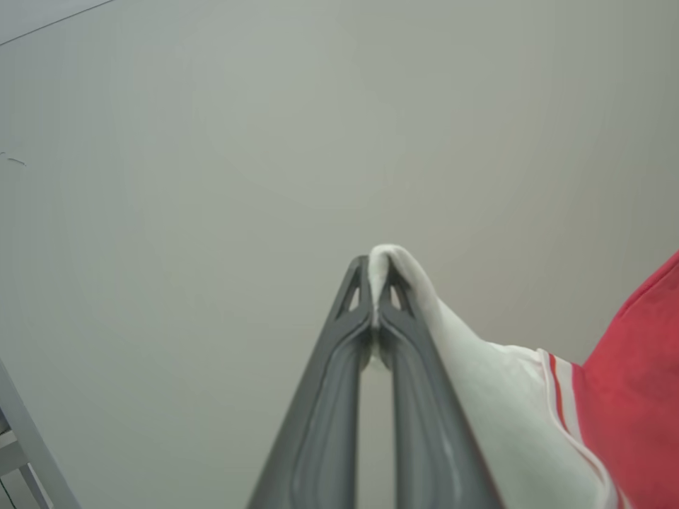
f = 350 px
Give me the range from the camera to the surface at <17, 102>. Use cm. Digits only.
46
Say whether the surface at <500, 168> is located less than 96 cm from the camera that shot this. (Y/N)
Y
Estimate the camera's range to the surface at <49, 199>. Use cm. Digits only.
45
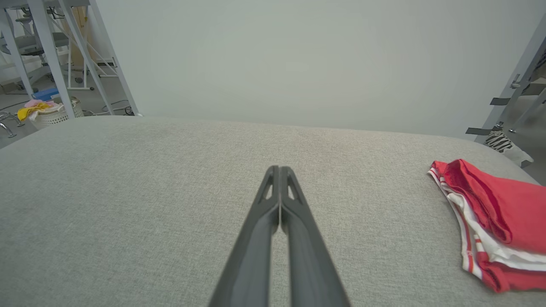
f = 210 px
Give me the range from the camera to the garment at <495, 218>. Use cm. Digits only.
20
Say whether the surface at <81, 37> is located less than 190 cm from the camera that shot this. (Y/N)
Y
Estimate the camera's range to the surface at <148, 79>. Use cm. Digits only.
75
